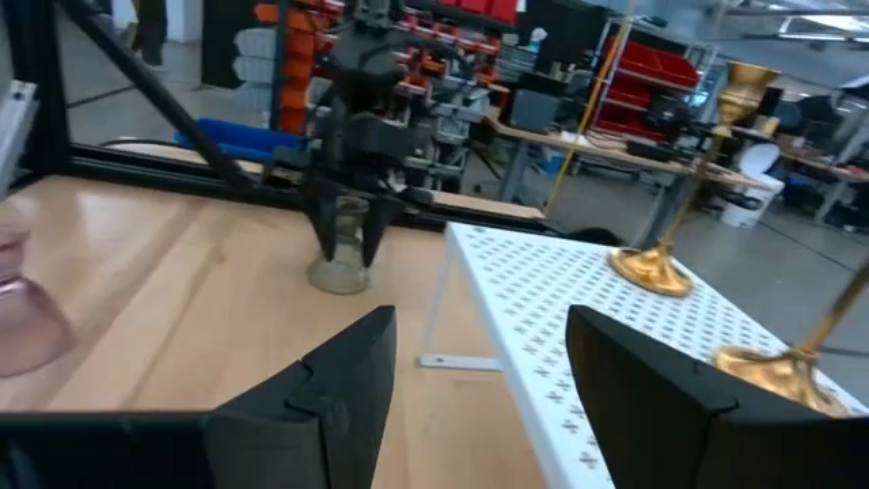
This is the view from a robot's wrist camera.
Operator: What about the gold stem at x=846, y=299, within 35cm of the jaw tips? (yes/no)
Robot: Yes
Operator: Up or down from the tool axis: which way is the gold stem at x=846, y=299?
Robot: Down
